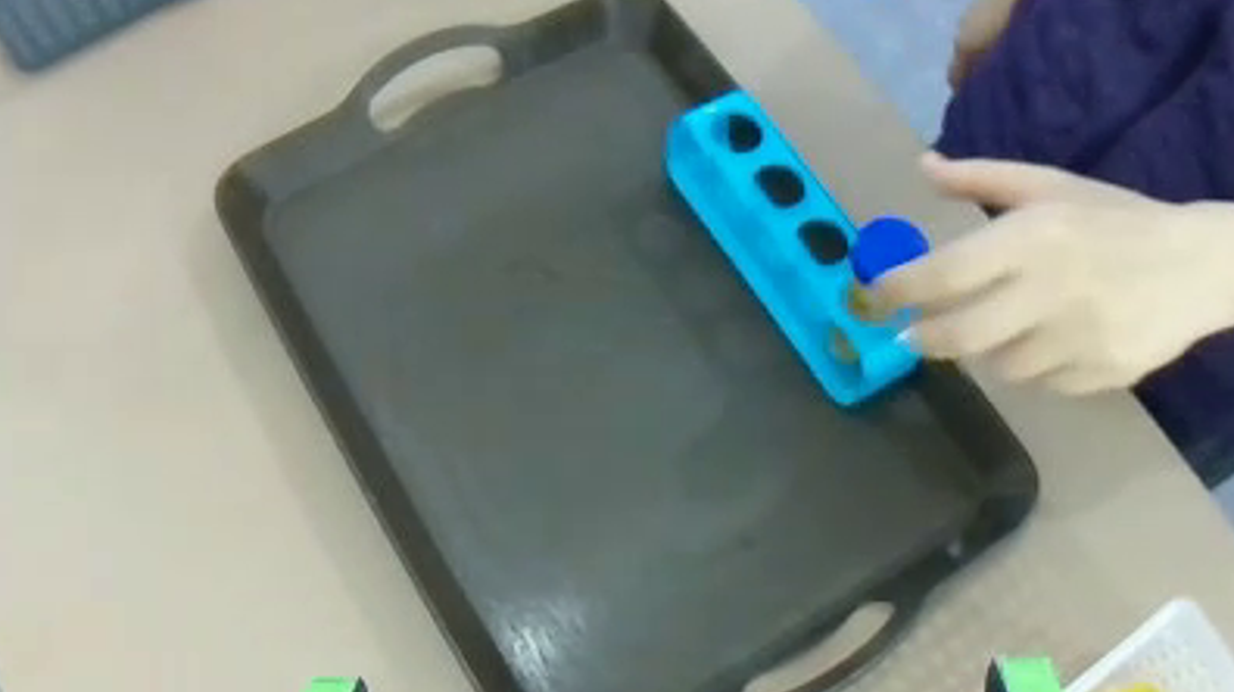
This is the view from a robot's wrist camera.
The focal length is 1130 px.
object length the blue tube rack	17cm.
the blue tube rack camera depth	56cm.
